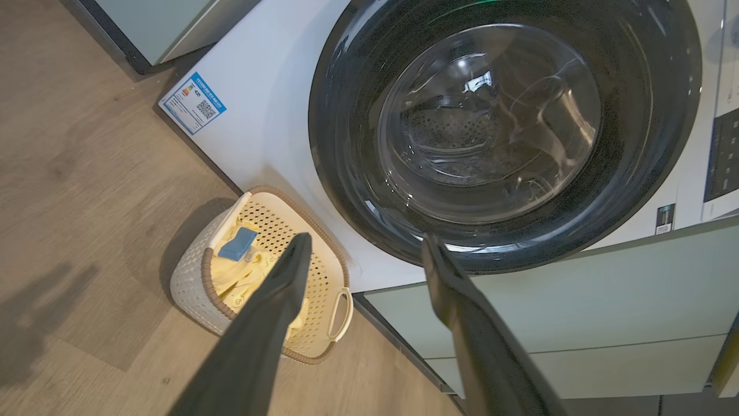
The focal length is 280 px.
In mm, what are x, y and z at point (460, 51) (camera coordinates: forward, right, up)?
(361, 120, 196)

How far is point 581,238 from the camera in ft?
1.427

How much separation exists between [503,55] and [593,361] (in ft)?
2.922

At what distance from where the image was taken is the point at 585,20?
12.11 inches

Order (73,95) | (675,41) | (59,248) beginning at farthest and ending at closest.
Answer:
(73,95)
(59,248)
(675,41)

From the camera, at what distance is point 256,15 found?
1.216ft

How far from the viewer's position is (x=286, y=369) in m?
0.588

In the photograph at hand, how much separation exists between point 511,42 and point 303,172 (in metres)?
0.379

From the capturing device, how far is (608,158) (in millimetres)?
394

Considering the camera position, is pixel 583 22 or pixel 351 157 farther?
pixel 351 157

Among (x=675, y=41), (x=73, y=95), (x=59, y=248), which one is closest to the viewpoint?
(x=675, y=41)

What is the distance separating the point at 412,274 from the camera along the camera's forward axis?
65.3 centimetres

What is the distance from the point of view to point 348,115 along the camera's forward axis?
1.335 feet

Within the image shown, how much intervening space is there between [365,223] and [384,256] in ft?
0.502

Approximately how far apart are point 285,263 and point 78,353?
17.79 inches

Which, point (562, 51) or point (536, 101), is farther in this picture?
point (536, 101)

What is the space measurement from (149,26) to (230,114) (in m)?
0.166

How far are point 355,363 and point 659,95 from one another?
2.750 feet

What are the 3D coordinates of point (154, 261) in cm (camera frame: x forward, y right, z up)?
(44.4, -34.2, -9.5)

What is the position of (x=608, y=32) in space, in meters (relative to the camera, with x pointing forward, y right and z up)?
(0.308, 0.277, 0.197)

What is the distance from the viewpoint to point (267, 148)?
510 millimetres

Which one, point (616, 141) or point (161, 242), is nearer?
point (616, 141)

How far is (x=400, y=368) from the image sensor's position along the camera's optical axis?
0.986m
